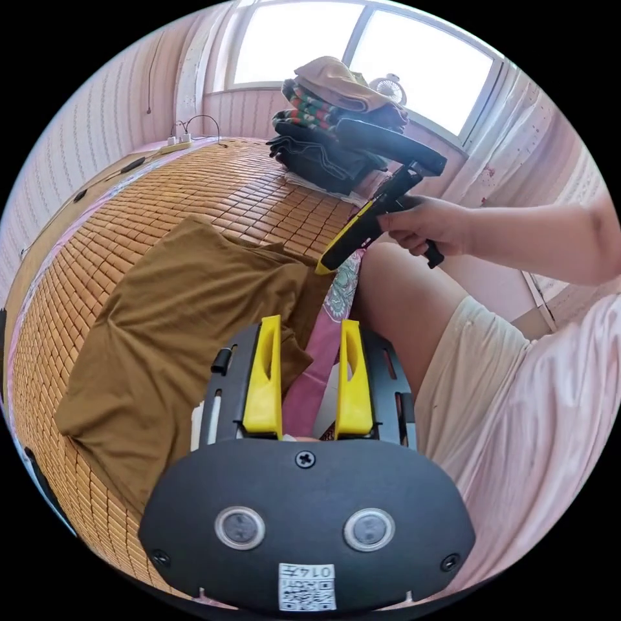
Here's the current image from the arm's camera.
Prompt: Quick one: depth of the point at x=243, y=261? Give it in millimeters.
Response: about 303 mm

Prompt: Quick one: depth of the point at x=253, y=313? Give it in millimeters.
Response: about 267 mm

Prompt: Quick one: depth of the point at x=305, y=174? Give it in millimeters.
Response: about 489 mm

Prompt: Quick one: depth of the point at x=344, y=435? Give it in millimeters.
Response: about 61 mm

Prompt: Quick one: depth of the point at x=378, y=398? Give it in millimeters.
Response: about 70 mm

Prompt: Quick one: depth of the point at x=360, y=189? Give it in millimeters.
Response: about 498 mm

